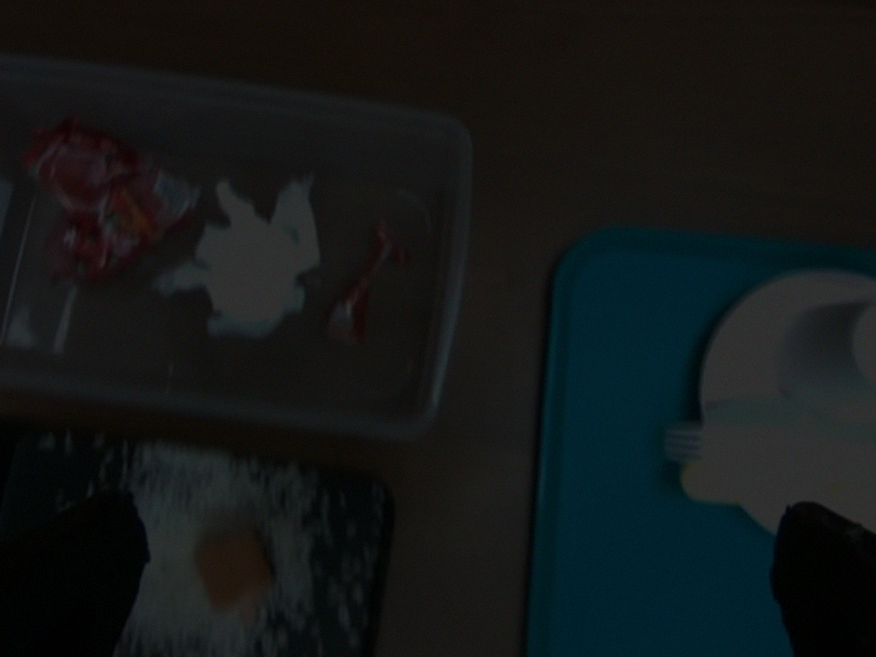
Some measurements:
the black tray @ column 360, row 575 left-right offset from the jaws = Left 6 cm.
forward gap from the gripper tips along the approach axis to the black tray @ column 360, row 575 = 23 cm.
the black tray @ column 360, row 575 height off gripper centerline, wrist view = Down 29 cm.
